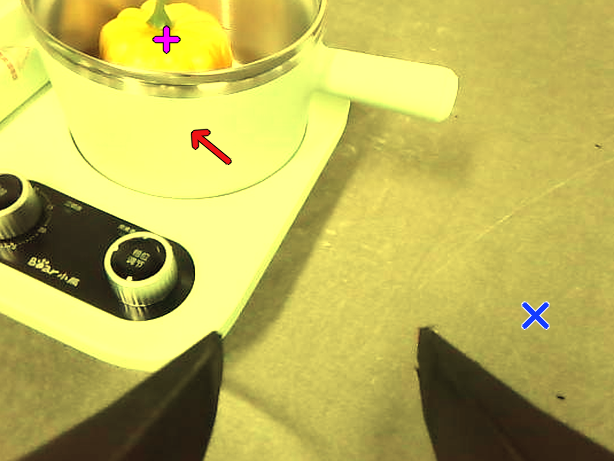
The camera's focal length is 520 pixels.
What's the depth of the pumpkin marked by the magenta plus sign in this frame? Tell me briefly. Roughly 31.0 cm from the viewpoint.
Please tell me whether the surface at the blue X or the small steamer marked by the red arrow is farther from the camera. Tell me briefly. The surface at the blue X is farther.
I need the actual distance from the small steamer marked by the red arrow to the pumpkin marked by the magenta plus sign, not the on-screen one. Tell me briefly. Just about 8.2 cm.
